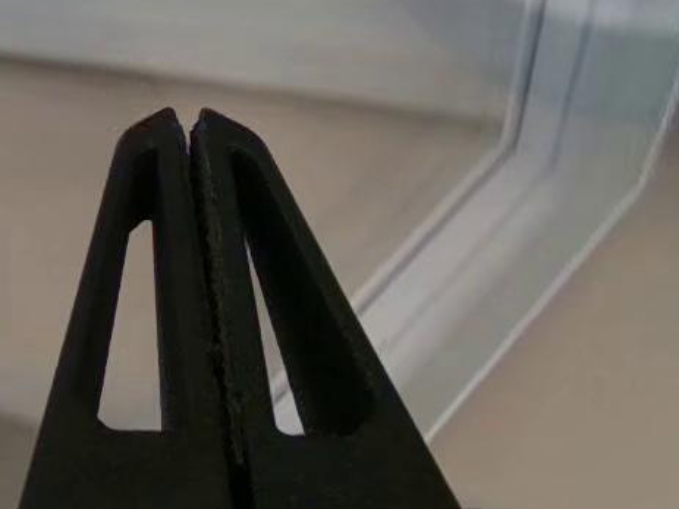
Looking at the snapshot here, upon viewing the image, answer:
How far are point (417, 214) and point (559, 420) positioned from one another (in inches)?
3.93

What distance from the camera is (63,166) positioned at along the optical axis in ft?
1.420

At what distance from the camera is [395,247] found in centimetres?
40.6

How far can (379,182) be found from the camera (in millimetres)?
424

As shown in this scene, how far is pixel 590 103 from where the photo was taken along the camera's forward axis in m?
0.352

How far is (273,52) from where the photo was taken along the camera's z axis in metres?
0.415

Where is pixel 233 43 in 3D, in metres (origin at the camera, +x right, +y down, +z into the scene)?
(-0.047, -0.094, 0.417)

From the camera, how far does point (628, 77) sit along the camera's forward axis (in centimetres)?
33.8

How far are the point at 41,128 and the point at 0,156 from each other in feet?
0.082

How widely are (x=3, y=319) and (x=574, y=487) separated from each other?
0.753 ft

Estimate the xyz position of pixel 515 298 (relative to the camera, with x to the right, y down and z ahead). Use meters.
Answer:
(0.064, 0.016, 0.386)

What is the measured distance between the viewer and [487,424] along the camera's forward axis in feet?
1.207

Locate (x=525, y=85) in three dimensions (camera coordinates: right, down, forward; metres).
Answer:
(0.063, -0.060, 0.351)

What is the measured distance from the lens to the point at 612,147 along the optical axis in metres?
0.368

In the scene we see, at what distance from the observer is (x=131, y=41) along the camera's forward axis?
429 millimetres
